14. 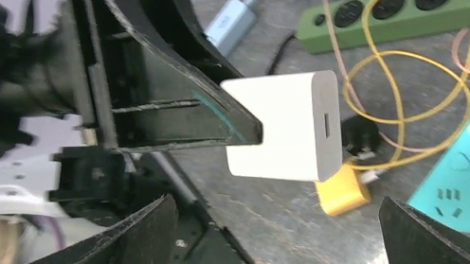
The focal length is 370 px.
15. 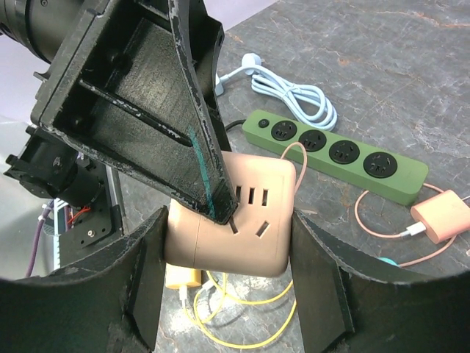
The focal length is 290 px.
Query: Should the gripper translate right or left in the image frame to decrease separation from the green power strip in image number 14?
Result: Right
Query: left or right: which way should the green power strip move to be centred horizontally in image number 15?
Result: Left
